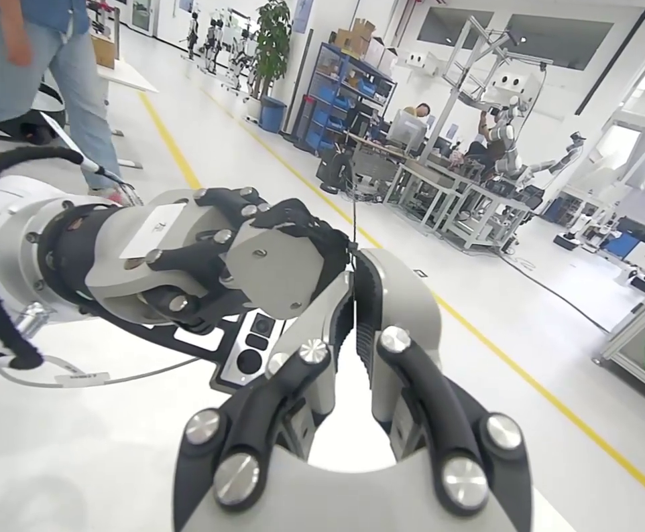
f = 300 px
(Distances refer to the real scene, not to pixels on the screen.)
pixel (226,86) ↔ pixel (509,79) distance:
5.3 meters
distance from pixel (644,365) to pixel (145,252):
3.6 meters
pixel (521,300) distance from lens:
3.1 meters
point-to-point distance pixel (75,510)–pixel (521,300):
3.7 meters
farther one between pixel (224,498) and pixel (75,510):
Pixel (75,510)
pixel (226,86)/pixel (509,79) farther from lens:
Pixel (226,86)
depth gap pixel (644,365) vs pixel (145,252):
2.1 meters
